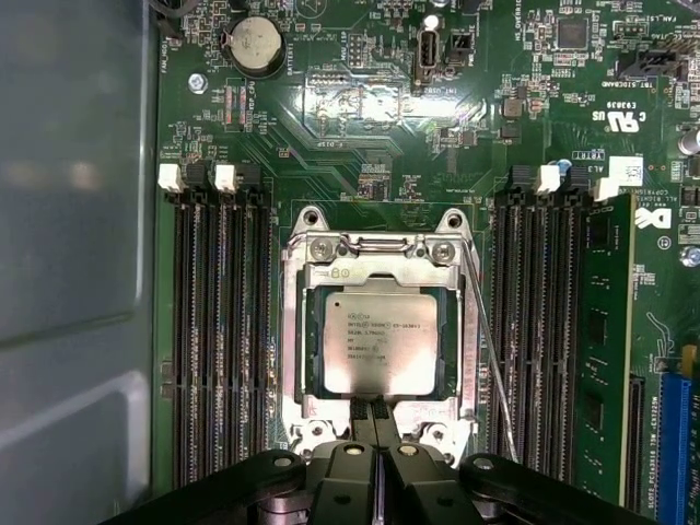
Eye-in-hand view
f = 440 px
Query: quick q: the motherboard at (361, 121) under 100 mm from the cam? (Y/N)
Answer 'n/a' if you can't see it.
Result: N.
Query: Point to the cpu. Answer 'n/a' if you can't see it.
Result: (380, 345)
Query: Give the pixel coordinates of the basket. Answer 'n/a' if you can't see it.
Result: n/a
